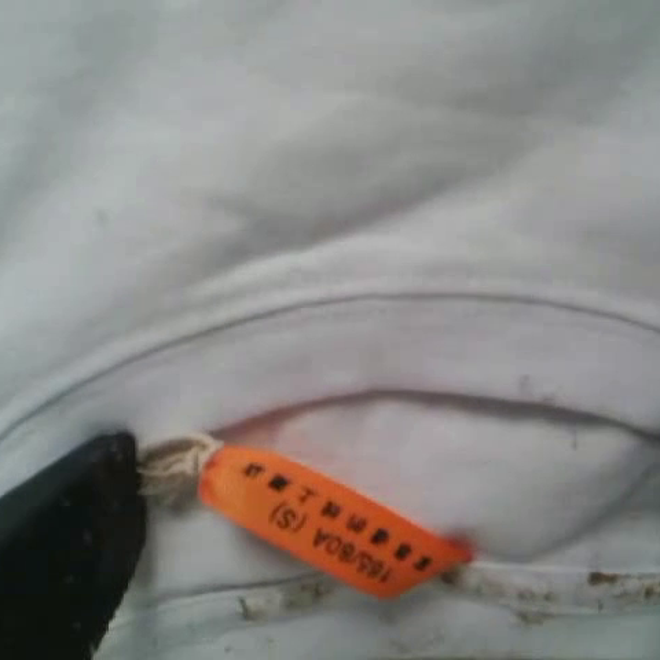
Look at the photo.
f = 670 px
Operator: please estimate depth for the orange tag
Robot: The depth is 11.1 centimetres.
Operator: What is the longest dimension of the orange tag?
Robot: Probably 4.5 centimetres.
